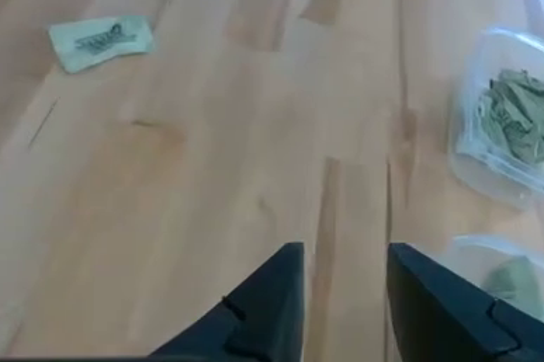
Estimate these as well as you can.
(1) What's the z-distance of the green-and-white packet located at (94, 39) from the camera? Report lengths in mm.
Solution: The camera is 289 mm from the green-and-white packet located at (94, 39).
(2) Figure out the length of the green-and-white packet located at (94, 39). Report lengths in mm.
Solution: My estimate is 60 mm.
